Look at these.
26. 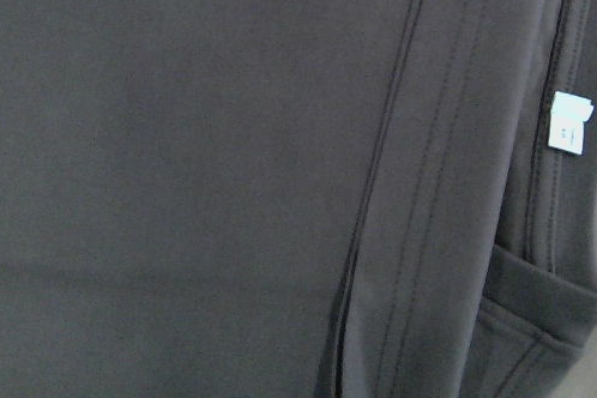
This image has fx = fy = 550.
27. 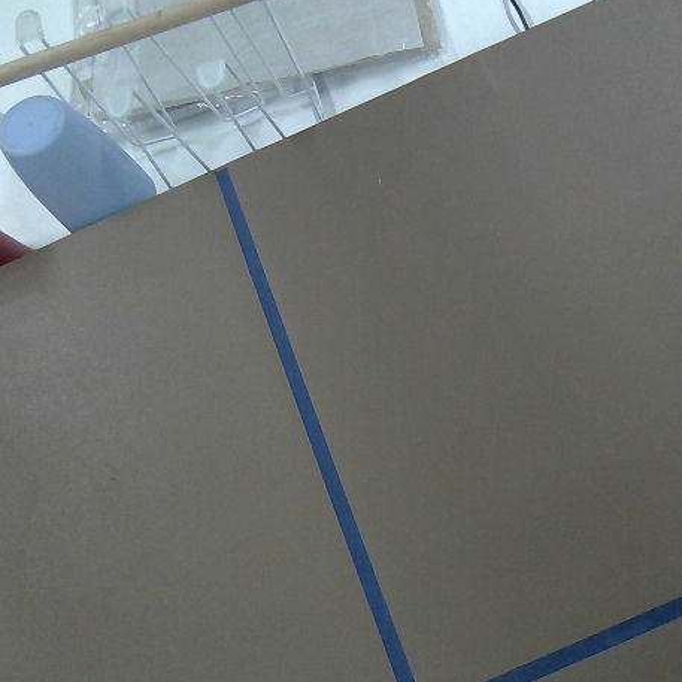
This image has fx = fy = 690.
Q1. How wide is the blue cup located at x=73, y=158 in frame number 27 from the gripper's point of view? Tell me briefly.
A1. I'd estimate 6.7cm.

